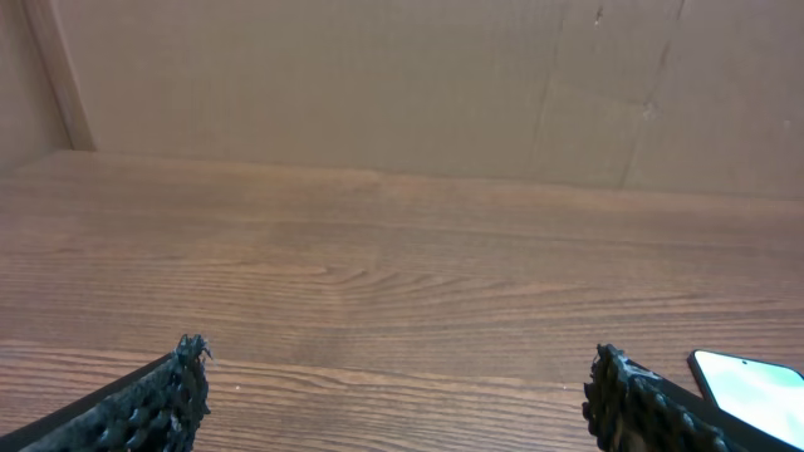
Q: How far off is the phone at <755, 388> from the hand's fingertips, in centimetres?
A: 33.5
